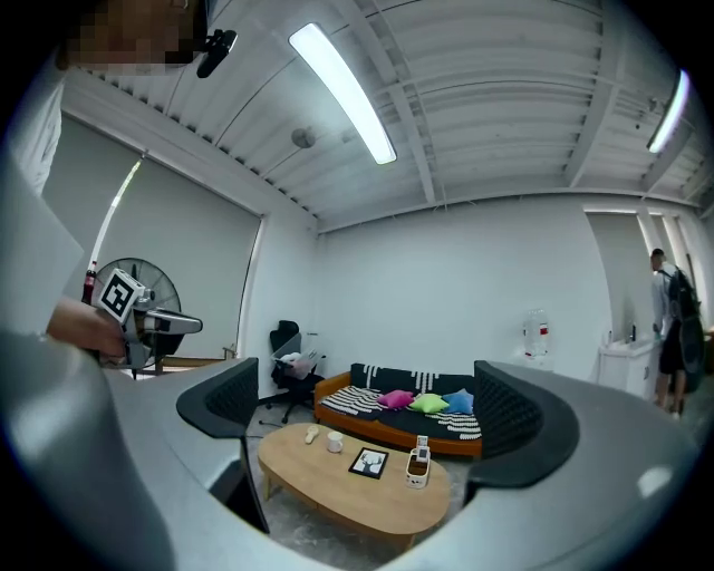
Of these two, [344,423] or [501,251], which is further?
[501,251]

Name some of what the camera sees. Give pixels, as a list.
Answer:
- coffee table (348,491)

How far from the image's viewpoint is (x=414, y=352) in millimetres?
1834

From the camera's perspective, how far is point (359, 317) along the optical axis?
2.288 m

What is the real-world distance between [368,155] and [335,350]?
2.524m

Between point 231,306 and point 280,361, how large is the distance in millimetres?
929

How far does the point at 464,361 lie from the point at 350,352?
1415mm

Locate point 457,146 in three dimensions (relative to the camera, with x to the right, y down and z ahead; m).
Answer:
(1.020, -1.413, 1.315)

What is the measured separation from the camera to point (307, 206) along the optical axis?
8.366 ft

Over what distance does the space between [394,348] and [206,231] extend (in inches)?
105.41

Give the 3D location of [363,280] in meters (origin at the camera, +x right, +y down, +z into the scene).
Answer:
(0.056, -0.037, 2.408)

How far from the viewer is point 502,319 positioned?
1.462 m

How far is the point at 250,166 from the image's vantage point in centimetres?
168.2

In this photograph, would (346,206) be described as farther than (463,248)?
Yes

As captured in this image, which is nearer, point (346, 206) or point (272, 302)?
point (272, 302)

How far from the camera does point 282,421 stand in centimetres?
147.8

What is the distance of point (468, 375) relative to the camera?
1.470 metres

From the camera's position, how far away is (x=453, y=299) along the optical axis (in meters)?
1.780
